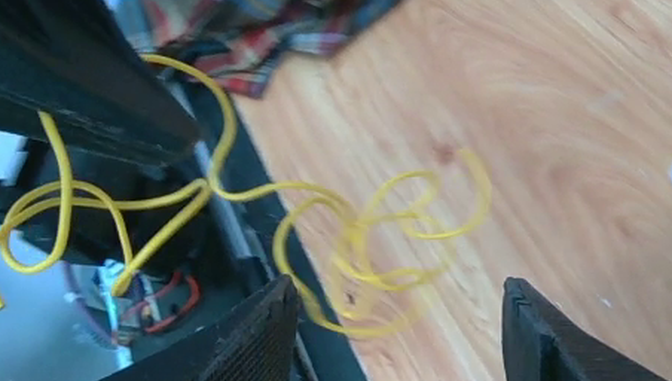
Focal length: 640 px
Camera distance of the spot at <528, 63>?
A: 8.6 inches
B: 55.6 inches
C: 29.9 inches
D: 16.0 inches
D
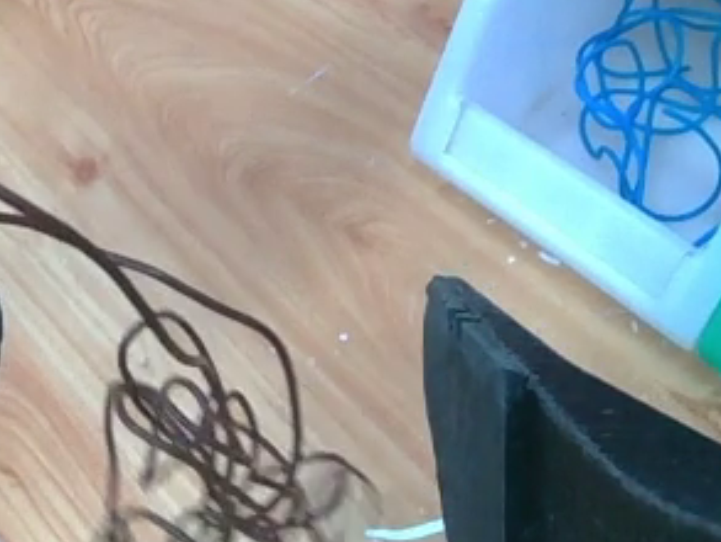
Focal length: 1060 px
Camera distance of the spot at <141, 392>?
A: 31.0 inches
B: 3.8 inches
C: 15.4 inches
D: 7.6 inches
C
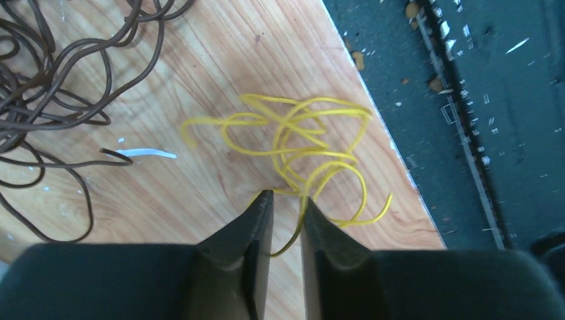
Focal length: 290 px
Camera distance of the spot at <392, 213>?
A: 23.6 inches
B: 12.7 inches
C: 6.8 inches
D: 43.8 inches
C
